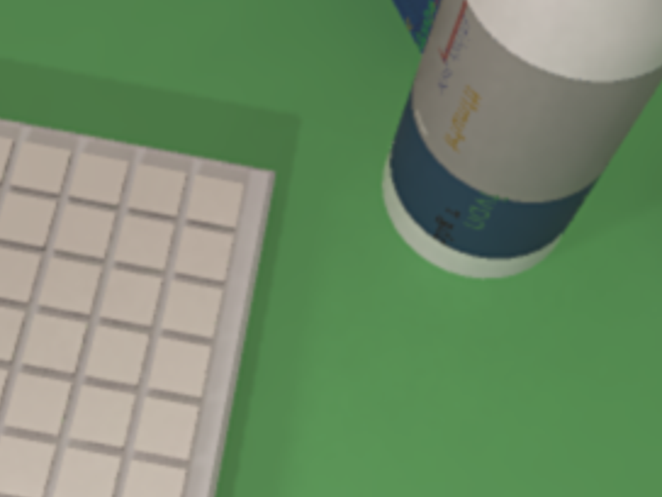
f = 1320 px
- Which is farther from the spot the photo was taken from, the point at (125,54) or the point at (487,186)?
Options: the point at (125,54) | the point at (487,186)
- the point at (125,54)
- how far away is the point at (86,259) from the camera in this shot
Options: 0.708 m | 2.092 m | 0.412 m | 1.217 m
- 0.412 m
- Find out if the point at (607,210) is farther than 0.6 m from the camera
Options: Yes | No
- No
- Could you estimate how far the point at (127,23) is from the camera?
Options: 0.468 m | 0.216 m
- 0.468 m
